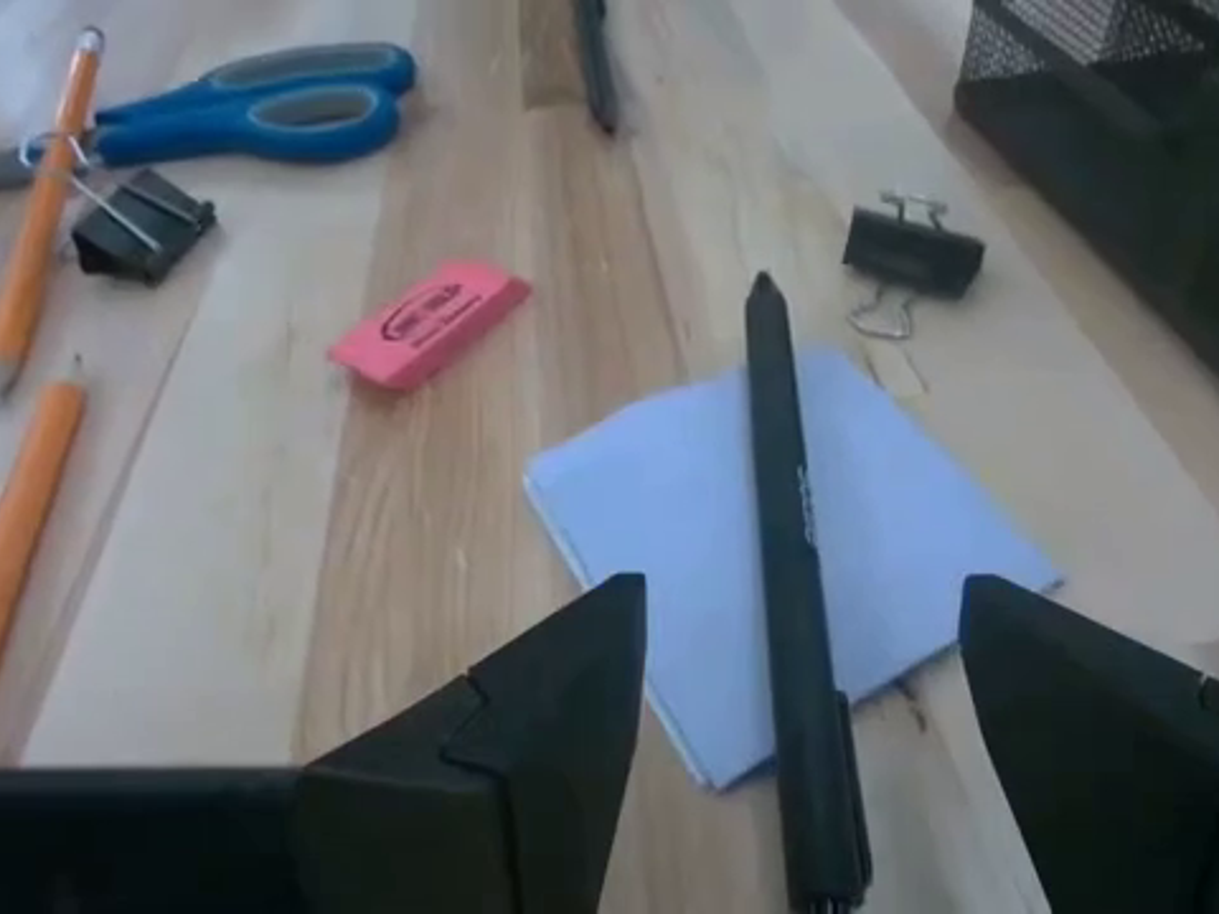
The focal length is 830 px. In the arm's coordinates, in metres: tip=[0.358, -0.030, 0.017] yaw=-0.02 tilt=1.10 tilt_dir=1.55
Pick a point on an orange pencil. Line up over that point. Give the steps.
Orange pencil: pixel (19, 303)
Where the gripper would land: (795, 681)
Gap right in the picture ≈ -0.190 m
Gap up in the picture ≈ 0.109 m
Picture right, in the arm's axes = (cos(yaw), sin(yaw)) = (cos(-0.02), sin(-0.02)) = (1.000, -0.020)
Picture up, in the arm's axes = (-sin(yaw), cos(yaw)) = (0.020, 1.000)
Move = gap right · picture right + gap up · picture up = -0.190 · (1.000, -0.020) + 0.109 · (0.020, 1.000) = (-0.188, 0.113) m
New position = tip + move = (0.358, -0.030) + (-0.188, 0.113) = (0.170, 0.083) m
Length of the move = √((-0.188)² + 0.113²) = 0.219 m
Lined up already (within 0.02 m)? 0.219 ≥ 0.02, so no
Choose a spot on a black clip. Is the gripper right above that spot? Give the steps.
Black clip: pixel (143, 227)
Where the gripper would land: (795, 681)
Gap right in the picture ≈ -0.169 m
Gap up in the picture ≈ 0.136 m
Picture right, in the arm's axes = (cos(yaw), sin(yaw)) = (cos(-0.02), sin(-0.02)) = (1.000, -0.020)
Picture up, in the arm's axes = (-sin(yaw), cos(yaw)) = (0.020, 1.000)
Move = gap right · picture right + gap up · picture up = -0.169 · (1.000, -0.020) + 0.136 · (0.020, 1.000) = (-0.166, 0.139) m
New position = tip + move = (0.358, -0.030) + (-0.166, 0.139) = (0.192, 0.109) m
Length of the move = √((-0.166)² + 0.139²) = 0.217 m
Lined up (within 0.02 m)? 0.217 ≥ 0.02, so no
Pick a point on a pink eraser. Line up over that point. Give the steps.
Pink eraser: pixel (407, 341)
Where the gripper would land: (795, 681)
Gap right in the picture ≈ -0.086 m
Gap up in the picture ≈ 0.090 m
Picture right, in the arm's axes = (cos(yaw), sin(yaw)) = (cos(-0.02), sin(-0.02)) = (1.000, -0.020)
Picture up, in the arm's axes = (-sin(yaw), cos(yaw)) = (0.020, 1.000)
Move = gap right · picture right + gap up · picture up = -0.086 · (1.000, -0.020) + 0.090 · (0.020, 1.000) = (-0.084, 0.092) m
New position = tip + move = (0.358, -0.030) + (-0.084, 0.092) = (0.274, 0.062) m
Length of the move = √((-0.084)² + 0.092²) = 0.125 m
Lined up already (within 0.02 m)? 0.125 ≥ 0.02, so no
